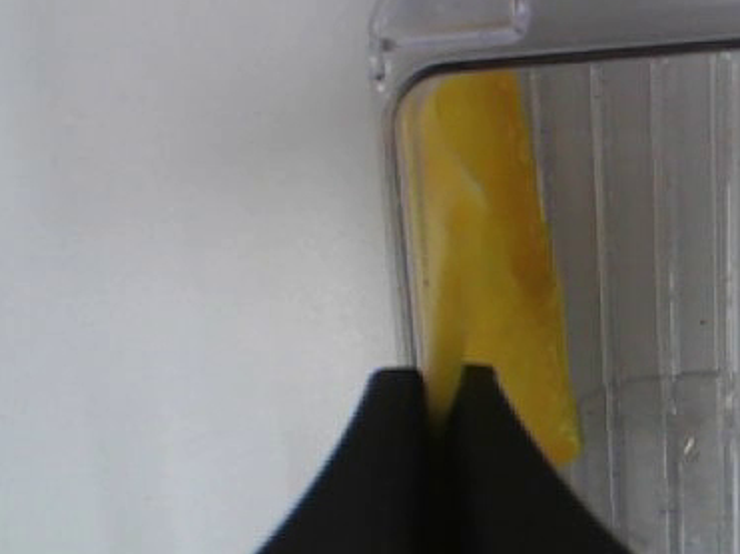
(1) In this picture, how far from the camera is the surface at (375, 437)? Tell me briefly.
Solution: 100 mm, roughly.
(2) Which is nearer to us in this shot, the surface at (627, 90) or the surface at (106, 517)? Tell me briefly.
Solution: The surface at (627, 90) is closer to the camera.
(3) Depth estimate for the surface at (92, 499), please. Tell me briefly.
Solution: That's 210 mm.
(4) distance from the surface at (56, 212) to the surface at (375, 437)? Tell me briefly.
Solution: That's roughly 112 mm.
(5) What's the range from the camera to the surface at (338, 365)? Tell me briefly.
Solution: 199 mm, roughly.
